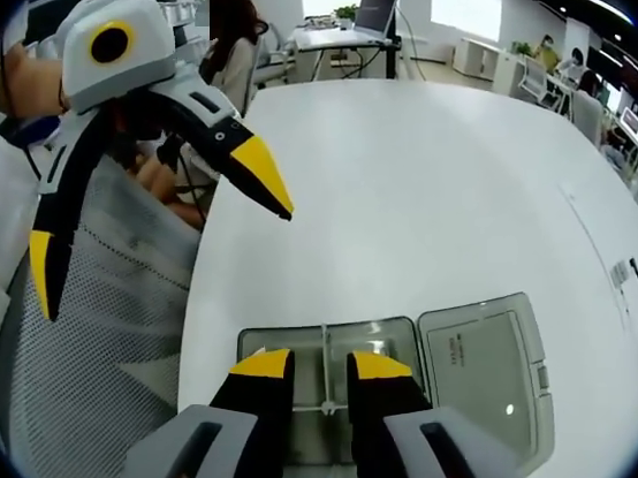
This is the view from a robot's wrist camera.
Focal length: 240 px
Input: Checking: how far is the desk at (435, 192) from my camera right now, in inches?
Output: 10.8 in
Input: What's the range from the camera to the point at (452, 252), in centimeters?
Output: 22.2 cm
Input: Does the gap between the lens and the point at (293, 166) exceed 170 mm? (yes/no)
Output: yes
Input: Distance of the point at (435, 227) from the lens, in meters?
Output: 0.242 m
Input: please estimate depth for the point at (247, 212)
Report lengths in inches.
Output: 11.1 in
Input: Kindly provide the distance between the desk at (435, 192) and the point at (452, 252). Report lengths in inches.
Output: 3.5 in
